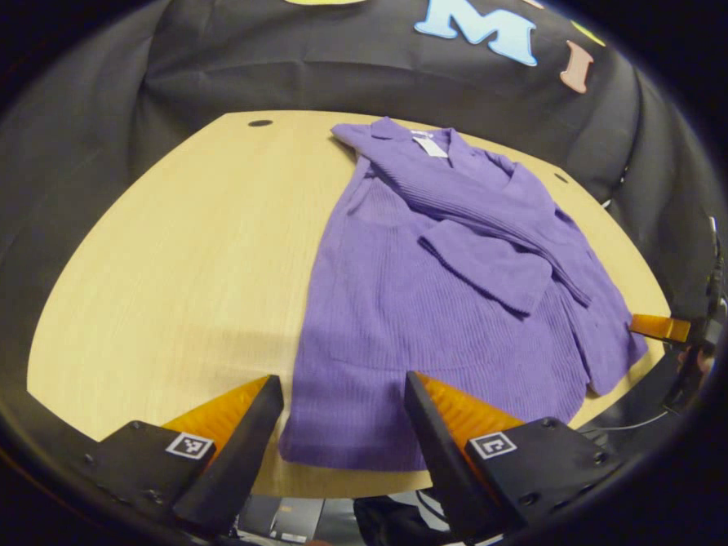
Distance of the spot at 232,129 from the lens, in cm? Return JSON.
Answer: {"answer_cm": 47.0}
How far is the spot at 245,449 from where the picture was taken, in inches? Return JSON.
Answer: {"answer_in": 2.8}
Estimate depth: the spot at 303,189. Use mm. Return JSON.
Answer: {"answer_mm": 315}
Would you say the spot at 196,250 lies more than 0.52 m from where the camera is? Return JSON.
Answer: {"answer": false}
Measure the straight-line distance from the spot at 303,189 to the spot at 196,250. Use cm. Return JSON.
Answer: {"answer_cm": 16.1}
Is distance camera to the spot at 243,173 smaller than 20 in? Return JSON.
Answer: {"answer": true}
